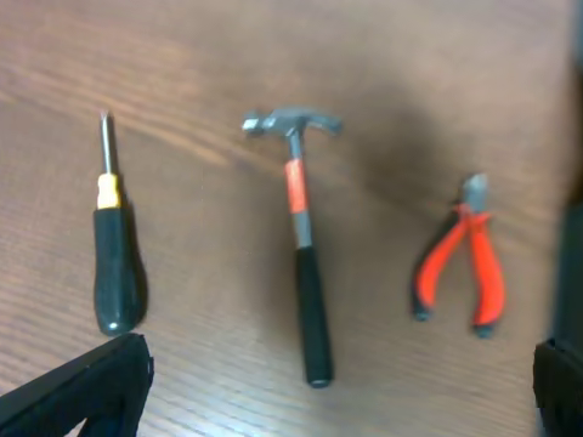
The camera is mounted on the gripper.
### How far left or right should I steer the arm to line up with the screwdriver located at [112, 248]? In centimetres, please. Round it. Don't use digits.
fourteen centimetres to the left

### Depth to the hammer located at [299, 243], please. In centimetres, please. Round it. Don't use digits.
twenty-five centimetres

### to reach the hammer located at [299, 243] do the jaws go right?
no

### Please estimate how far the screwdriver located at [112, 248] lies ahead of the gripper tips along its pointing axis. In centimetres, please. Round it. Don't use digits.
thirteen centimetres

